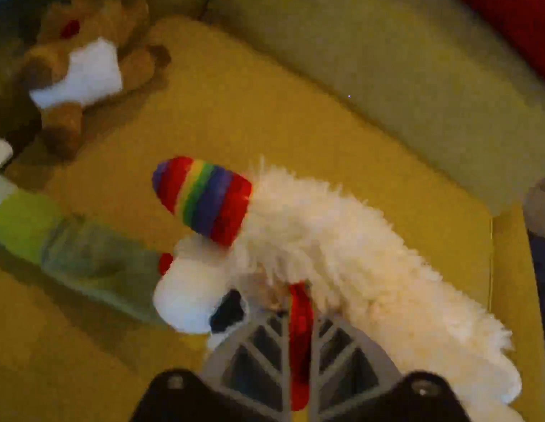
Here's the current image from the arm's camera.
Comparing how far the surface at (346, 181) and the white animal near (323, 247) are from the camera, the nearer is the white animal near (323, 247).
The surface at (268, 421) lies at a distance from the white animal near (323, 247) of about 0.050 m.
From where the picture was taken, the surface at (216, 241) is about 0.105 m away.
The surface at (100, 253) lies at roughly 0.220 m from the camera.
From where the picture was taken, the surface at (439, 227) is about 0.460 m away.
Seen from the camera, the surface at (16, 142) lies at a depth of 0.317 m.
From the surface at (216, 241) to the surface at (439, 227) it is 0.433 m.
